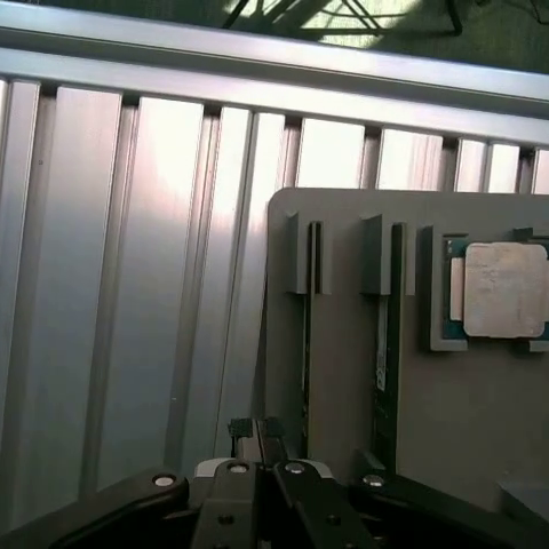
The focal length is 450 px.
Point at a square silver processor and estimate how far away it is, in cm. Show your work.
Pixel: (507, 302)
Opposite edges: (501, 338), (503, 243)
Size in pixels = √((503 - 501)² + (338 - 243)²) = 95 px
Physical size ≈ 4.4 cm
Distance = focal length · physical size / size in pixels = 450 · 4.4 / 95 = 20.8 cm
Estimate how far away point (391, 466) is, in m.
0.198
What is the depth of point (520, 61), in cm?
109.3
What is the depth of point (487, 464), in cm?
21.9
